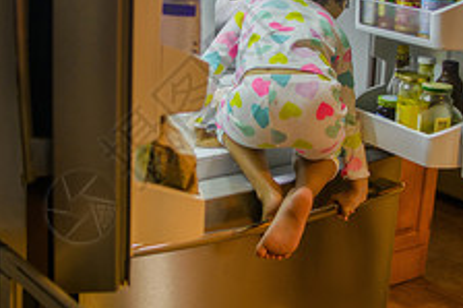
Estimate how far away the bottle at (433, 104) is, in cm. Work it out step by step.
Edge pixels: (435, 81), (435, 132)
Real size ≈ 14.8 cm
Size in the image = 132 - 81 = 51 px
Focal length ≈ 900 px
Depth = focal length · real size / size in the image = 900 · 14.8 / 51 = 261.2 cm
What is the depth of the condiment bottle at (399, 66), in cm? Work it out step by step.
Edge pixels: (406, 45), (394, 94)
Real size ≈ 16.2 cm
Size in the image = √((406 - 394)² + (94 - 45)²) = 50 px
Depth = focal length · real size / size in the image = 900 · 16.2 / 50 = 291.6 cm
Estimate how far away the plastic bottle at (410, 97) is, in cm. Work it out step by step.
Edge pixels: (411, 72), (406, 127)
Real size ≈ 16.5 cm
Size in the image = √((411 - 406)² + (127 - 72)²) = 55 px
Depth = focal length · real size / size in the image = 900 · 16.5 / 55 = 270.0 cm
